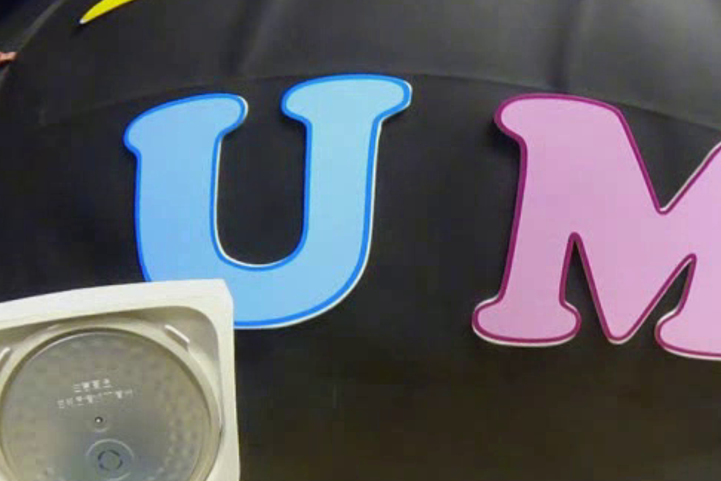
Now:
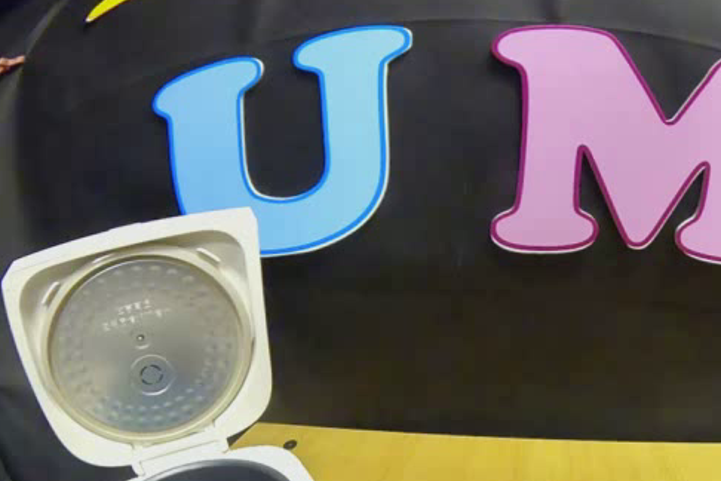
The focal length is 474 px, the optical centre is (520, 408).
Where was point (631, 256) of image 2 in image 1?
[610, 349]
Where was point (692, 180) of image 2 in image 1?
[677, 273]
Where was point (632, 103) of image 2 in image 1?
[629, 189]
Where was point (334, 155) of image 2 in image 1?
[314, 221]
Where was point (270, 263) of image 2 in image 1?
[239, 339]
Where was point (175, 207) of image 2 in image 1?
[137, 261]
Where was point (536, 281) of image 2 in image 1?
[512, 369]
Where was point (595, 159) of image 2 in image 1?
[585, 248]
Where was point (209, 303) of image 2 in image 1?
[176, 388]
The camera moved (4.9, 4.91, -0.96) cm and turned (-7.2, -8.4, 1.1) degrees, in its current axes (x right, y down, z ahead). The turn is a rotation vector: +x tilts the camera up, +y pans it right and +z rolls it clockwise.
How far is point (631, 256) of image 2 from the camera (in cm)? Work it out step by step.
Same point in image 1: (610, 349)
Lens distortion: too large to triangulate
Depth by eye ≈ 50.8 cm
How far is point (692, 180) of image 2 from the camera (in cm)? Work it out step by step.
Same point in image 1: (677, 273)
Lens distortion: too large to triangulate
Depth by eye ≈ 43.5 cm
